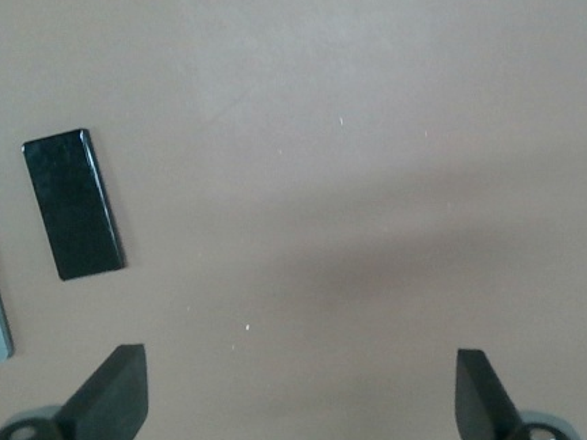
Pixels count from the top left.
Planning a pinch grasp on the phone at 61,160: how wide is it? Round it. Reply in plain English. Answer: roughly 8 cm
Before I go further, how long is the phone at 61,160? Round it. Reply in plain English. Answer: Maybe 16 cm.
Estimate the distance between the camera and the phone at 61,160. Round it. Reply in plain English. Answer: It's 56 cm away.
